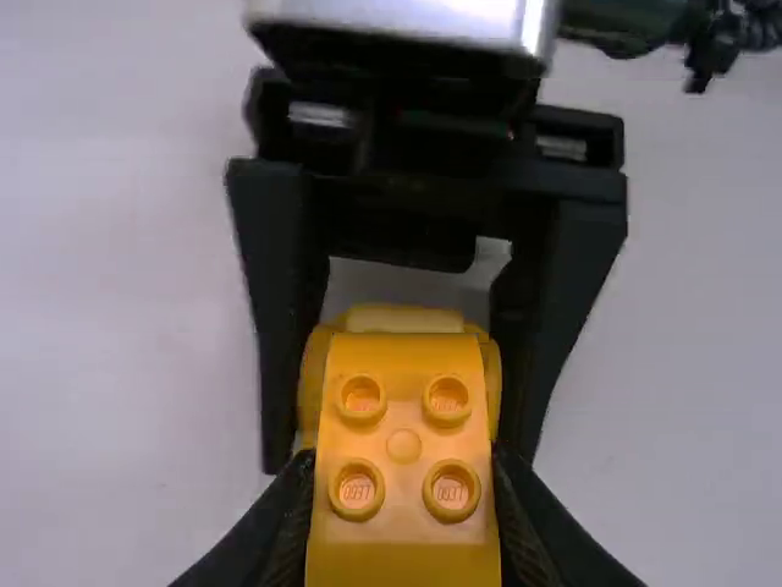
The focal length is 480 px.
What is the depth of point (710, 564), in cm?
13.5
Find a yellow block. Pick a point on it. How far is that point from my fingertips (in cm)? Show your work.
Where the fingertips would meet: pixel (403, 471), depth ≈ 9.5 cm
Yellow block: pixel (403, 506), depth ≈ 8.0 cm
Forward = object depth - fingertip depth = 8.0 - 9.5 = -1.5 cm
Right of the fingertips ≈ 0.0 cm
Down from the fingertips ≈ 0.1 cm
Distance = sqrt(forward^2 + right^2 + down^2) = sqrt((-1.5)^2 + 0.0^2 + 0.1^2) = 1.5 cm
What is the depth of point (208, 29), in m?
0.32
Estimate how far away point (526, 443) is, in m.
0.12
